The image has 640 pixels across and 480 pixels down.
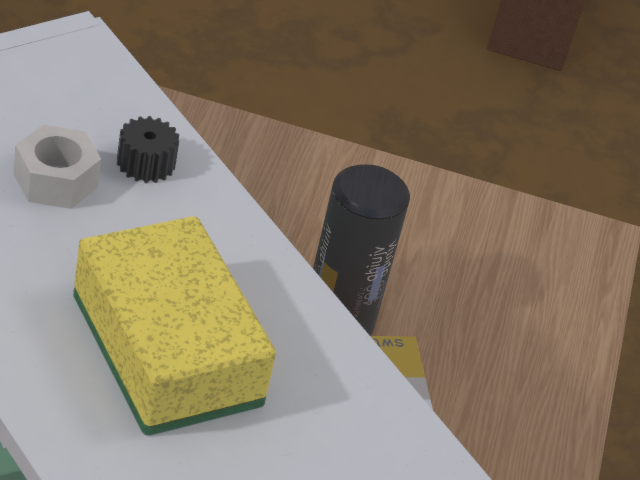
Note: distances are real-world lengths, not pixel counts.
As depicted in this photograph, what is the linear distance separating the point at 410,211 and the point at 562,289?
0.13 meters

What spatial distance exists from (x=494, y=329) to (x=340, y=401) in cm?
48.5

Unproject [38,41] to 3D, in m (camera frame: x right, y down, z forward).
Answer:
(-0.159, -0.112, 1.049)

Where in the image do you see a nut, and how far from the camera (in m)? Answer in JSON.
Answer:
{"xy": [54, 179], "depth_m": 0.943}

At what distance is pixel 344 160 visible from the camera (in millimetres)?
1470

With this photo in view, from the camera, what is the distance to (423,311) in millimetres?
1363

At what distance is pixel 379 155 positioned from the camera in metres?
1.48

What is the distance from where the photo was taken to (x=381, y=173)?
1260mm

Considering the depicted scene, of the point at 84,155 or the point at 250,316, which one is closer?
the point at 250,316

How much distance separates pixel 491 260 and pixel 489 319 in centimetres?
6.4

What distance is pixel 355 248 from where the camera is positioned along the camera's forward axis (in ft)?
4.11

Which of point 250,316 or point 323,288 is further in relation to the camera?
point 323,288

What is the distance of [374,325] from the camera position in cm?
132.7

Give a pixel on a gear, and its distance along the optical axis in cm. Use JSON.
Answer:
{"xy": [147, 149], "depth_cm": 96.9}

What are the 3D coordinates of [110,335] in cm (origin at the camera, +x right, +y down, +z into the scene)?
(-9.8, 4.5, 87.0)

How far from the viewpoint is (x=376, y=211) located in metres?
1.23

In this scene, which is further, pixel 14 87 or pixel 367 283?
pixel 367 283

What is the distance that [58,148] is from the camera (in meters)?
0.97

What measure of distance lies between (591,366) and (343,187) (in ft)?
0.81
